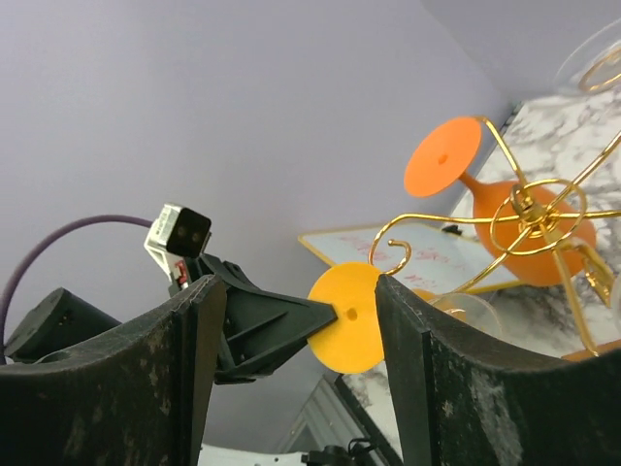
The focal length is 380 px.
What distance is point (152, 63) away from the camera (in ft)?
1.96

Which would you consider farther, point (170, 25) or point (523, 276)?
point (170, 25)

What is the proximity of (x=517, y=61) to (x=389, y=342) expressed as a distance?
80.7 cm

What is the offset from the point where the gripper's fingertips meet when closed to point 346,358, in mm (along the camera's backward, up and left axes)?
(-98, -60, -28)

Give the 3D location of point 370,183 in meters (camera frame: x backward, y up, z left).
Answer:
(-0.774, 0.105, -0.115)

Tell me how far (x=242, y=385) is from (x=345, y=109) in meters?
0.59

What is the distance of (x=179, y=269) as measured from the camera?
0.30 m

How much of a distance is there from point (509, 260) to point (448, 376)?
31.8cm

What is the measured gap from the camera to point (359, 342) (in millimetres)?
247

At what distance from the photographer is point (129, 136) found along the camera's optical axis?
607 mm

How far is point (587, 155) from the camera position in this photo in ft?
1.99

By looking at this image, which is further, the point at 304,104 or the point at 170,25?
the point at 304,104

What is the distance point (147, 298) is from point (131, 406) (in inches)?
25.73

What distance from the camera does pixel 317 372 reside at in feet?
2.72

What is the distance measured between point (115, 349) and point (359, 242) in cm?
61.4

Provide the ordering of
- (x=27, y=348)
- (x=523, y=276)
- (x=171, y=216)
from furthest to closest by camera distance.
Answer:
(x=523, y=276), (x=171, y=216), (x=27, y=348)

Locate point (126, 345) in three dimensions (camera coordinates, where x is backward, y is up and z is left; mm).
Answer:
(-80, -23, 40)

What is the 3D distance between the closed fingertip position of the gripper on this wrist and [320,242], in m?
0.53

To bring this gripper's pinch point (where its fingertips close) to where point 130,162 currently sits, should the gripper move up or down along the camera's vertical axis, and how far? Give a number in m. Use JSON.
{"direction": "up", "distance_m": 0.139}

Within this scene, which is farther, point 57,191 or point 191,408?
point 57,191

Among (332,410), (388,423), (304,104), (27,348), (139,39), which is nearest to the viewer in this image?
(27,348)

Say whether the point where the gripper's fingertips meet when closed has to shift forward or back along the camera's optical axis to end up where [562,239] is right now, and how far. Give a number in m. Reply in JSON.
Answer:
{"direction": "forward", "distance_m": 0.061}

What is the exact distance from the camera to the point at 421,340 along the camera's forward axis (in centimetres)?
8.4

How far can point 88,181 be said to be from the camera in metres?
0.60

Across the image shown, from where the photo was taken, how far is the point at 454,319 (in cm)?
9.6

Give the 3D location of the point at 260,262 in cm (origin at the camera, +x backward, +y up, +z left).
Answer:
(-72.5, -5.1, 10.1)

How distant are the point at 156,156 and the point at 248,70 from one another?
0.705ft
